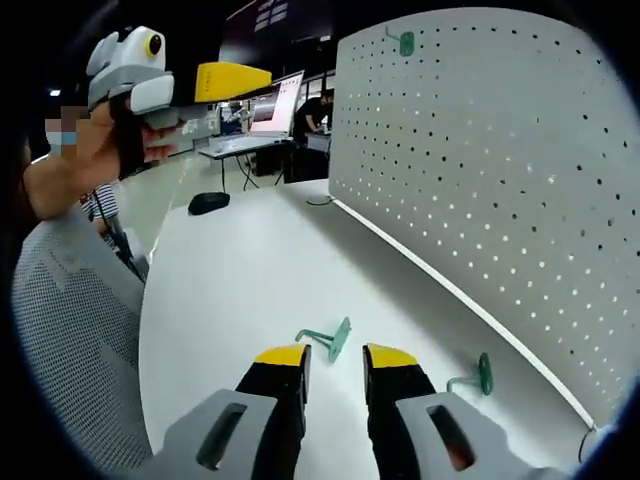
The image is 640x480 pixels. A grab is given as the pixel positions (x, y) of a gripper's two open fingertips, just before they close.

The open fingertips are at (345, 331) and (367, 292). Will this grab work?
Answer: No

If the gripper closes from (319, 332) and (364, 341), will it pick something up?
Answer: Yes

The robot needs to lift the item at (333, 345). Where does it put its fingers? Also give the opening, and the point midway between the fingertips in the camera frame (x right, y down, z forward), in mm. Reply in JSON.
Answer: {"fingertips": [[325, 334], [355, 346]], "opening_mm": 30, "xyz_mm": [7, 87, 179]}

